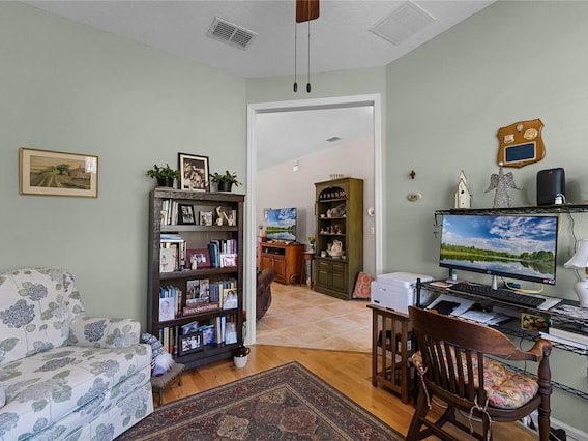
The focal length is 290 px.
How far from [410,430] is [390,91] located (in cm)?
284

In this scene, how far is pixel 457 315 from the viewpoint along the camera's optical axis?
6.67 ft

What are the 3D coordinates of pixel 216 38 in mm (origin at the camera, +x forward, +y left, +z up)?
(2593, 689, 1621)

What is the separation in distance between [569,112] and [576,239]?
31.2 inches

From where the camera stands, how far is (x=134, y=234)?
104 inches

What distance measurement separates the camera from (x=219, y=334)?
9.23 ft

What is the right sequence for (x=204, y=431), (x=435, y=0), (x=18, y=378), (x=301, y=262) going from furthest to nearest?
(x=301, y=262), (x=435, y=0), (x=204, y=431), (x=18, y=378)

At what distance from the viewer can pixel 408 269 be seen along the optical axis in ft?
9.17

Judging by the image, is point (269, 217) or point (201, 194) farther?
point (269, 217)

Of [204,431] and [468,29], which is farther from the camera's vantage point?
[468,29]

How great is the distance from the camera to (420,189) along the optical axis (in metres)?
2.70

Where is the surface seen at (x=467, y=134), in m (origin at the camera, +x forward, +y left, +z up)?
(2.35, -1.39, 0.70)

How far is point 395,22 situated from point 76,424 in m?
3.44

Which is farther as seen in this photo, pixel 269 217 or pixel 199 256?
pixel 269 217

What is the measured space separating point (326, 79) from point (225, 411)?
10.4 feet

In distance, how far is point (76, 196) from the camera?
236cm

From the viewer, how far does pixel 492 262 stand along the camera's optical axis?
6.69 feet

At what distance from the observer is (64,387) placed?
148 centimetres

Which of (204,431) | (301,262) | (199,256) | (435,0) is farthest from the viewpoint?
(301,262)

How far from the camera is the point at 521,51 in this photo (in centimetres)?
204

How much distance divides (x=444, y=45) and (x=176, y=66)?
249 cm

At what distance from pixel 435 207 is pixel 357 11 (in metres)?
1.71

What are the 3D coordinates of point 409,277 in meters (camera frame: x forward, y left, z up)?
(2.45, -0.97, -0.48)
